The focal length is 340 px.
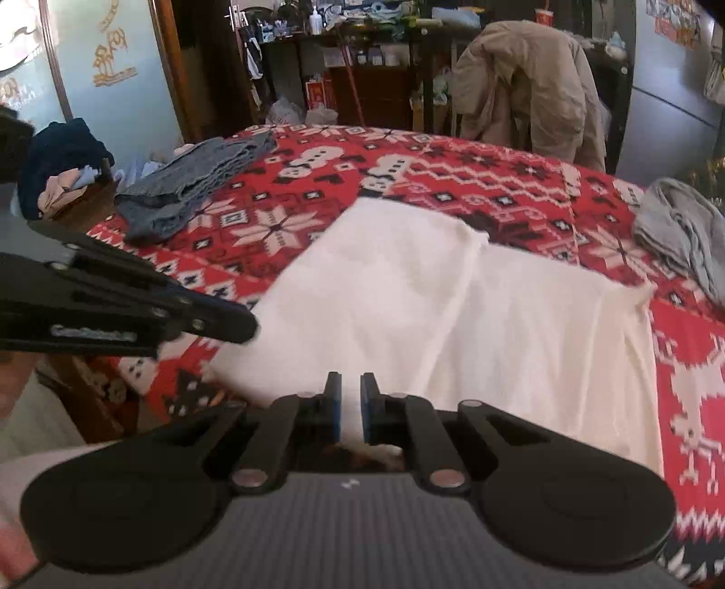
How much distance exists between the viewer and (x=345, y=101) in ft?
5.647

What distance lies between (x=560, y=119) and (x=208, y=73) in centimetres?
262.3

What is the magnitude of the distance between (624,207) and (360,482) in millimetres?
495

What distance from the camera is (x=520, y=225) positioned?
316 millimetres

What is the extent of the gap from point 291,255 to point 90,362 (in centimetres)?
42.7

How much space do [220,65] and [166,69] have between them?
736 mm

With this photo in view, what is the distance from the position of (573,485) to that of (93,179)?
1.578 meters

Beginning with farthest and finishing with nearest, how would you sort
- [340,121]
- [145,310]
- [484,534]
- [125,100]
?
[340,121]
[125,100]
[145,310]
[484,534]

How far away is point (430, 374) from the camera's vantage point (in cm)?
19.5

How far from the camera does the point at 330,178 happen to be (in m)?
0.424

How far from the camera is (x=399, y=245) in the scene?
26.1 centimetres

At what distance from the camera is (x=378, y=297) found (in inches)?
9.13

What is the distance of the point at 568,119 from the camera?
2.346ft

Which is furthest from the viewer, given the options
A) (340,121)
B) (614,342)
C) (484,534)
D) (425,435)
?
(340,121)

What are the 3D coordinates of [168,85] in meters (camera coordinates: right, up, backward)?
(-1.020, 1.206, -1.422)

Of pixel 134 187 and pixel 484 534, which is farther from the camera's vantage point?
pixel 134 187

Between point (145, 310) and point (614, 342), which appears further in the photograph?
point (614, 342)

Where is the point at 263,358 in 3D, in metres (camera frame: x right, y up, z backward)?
(-0.053, -0.037, -0.202)

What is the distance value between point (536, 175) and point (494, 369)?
1.169 ft

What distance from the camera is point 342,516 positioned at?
46mm

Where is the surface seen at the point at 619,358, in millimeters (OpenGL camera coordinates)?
(186, -41, -173)

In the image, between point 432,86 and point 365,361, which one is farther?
point 432,86

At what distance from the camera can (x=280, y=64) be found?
200.1 centimetres
